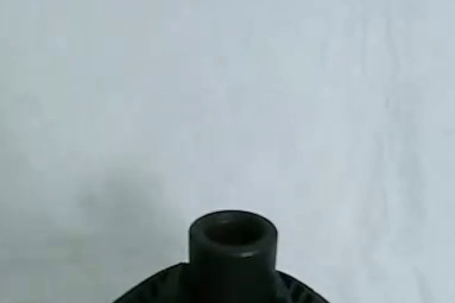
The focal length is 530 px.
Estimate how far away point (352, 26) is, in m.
0.19
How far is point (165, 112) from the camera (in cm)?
18.1
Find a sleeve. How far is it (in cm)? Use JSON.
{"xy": [234, 250], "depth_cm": 11.4}
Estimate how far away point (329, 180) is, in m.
0.18
